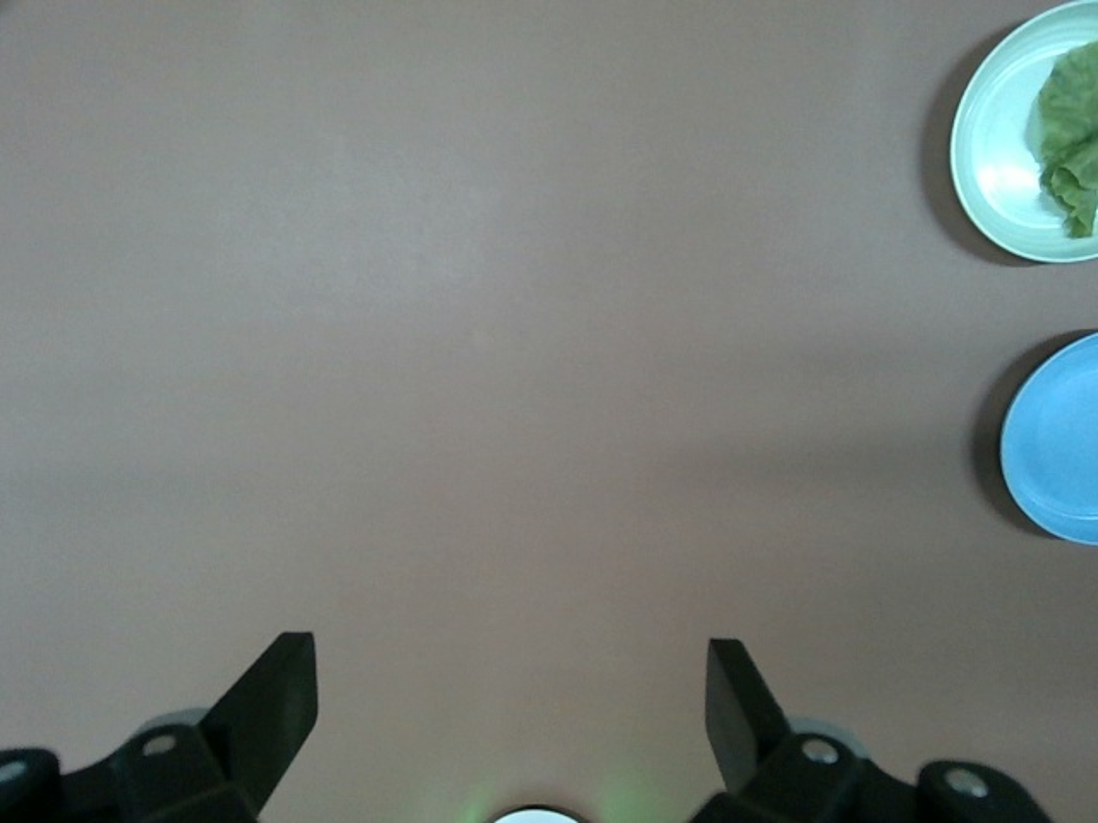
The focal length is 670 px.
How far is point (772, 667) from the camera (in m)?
0.658
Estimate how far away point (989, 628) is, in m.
0.637
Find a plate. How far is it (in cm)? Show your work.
Location: (1050, 427)
Edge pixels: (1049, 359), (1049, 530)
Span in the image = 530 - 359 = 171 px
Real span ≈ 15.6 cm
Depth = focal length * real span / span in the image = 670 * 15.6 / 171 = 61.1 cm
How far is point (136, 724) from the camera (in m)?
0.723
